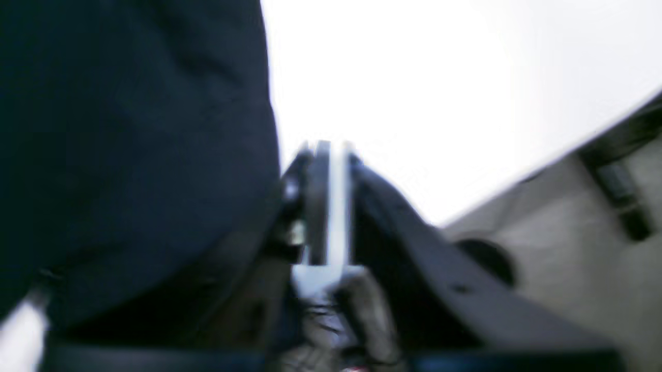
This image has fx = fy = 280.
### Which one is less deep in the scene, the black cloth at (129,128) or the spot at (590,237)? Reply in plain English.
The black cloth at (129,128), by the look of it.

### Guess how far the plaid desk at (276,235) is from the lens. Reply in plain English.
I don't see any plaid desk in this image.

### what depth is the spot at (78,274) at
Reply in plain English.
It's roughly 7.3 in from the lens.

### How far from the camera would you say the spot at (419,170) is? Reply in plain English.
Estimated at 7.2 in.

